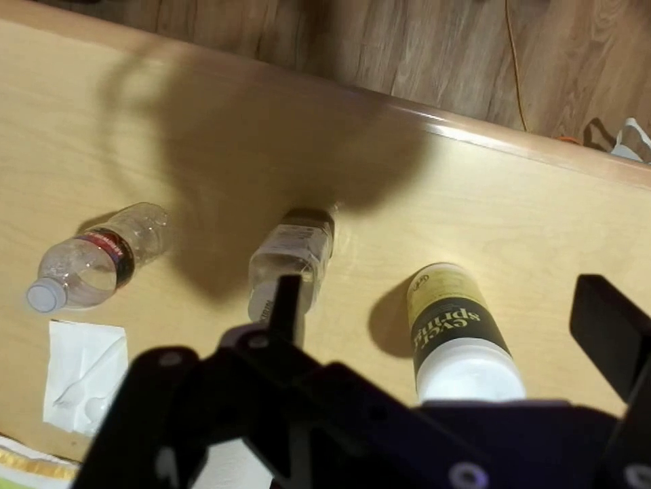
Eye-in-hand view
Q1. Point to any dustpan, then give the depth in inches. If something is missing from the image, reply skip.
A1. skip

Q2. When you look at this picture and think about how far things are from the camera, which would you say is nearer, the bottle at (293, 255) or the surface at (74, 63)? If something is missing from the image, reply skip.
A2. bottle at (293, 255)

